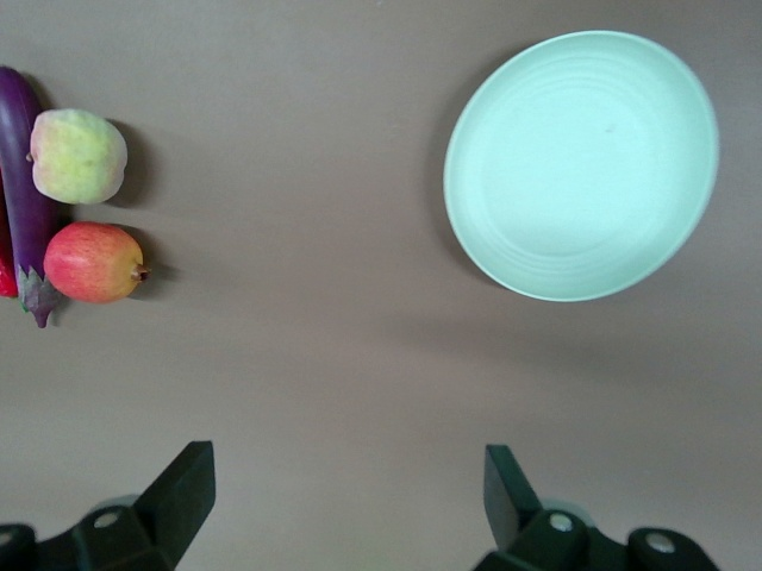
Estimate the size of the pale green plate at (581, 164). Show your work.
Physical size ~ 22.6 cm
Edges: (502, 66), (661, 265)
Size in pixels = sqrt((661 - 502)**2 + (265 - 66)**2) = 255 px
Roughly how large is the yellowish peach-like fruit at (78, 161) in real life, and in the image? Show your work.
Physical size ~ 7.8 cm
Edges: (78, 110), (78, 204)
Size in pixels = 204 - 110 = 94 px
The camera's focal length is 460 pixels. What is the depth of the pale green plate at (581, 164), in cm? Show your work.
Depth = focal length * physical size / size in pixels = 460 * 22.6 / 255 = 40.8 cm
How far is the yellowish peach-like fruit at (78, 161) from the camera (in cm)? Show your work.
Depth = focal length * physical size / size in pixels = 460 * 7.8 / 94 = 38.2 cm
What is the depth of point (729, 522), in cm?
52.3
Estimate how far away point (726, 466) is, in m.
0.500
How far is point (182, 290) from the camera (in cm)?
47.6
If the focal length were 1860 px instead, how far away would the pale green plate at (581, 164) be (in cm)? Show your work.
Depth = focal length * physical size / size in pixels = 1860 * 22.6 / 255 = 164.8 cm
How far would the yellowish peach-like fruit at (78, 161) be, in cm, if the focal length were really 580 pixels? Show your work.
Depth = focal length * physical size / size in pixels = 580 * 7.8 / 94 = 48.1 cm
